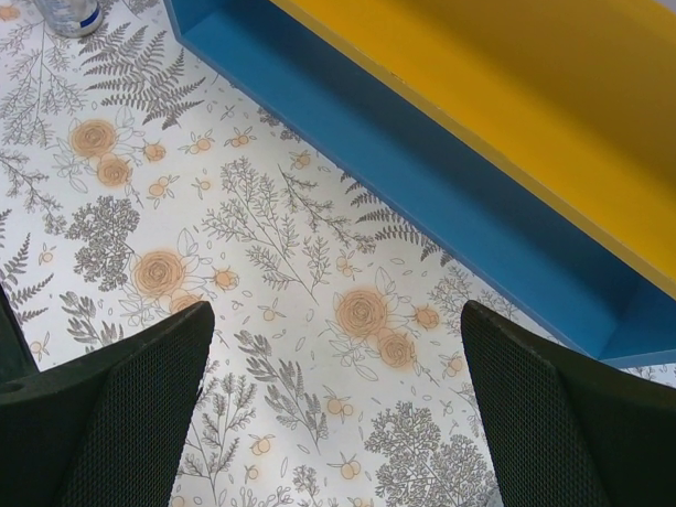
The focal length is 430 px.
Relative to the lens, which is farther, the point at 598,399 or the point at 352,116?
the point at 352,116

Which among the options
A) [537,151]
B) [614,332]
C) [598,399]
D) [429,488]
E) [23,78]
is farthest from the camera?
[23,78]

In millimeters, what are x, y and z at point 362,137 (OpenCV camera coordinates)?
(23, -110, 410)

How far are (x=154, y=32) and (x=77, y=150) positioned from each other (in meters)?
0.151

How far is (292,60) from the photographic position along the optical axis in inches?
17.01

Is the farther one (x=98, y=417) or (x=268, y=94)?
(x=268, y=94)

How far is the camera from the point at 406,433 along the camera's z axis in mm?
336

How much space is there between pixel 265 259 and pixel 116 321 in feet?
0.416

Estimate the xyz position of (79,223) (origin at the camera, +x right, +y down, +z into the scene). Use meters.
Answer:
(-0.219, -0.026, 0.365)

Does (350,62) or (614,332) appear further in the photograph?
(350,62)

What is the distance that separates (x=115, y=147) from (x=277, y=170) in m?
0.148

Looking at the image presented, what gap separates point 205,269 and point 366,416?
6.97 inches

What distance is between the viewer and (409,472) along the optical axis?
327mm

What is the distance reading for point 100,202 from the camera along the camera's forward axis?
37.3cm

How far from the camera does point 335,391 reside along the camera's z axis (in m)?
0.341

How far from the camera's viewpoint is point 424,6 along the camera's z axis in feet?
0.964

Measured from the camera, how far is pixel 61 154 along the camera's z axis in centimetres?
38.4

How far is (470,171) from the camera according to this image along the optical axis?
1.342 feet

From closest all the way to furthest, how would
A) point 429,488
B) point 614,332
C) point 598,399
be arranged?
point 598,399, point 429,488, point 614,332

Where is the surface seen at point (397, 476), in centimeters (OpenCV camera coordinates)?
(4.5, 16.9, 32.5)

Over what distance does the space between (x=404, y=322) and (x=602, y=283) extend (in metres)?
0.185

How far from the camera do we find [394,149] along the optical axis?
40.9 cm

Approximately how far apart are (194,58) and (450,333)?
1.190ft
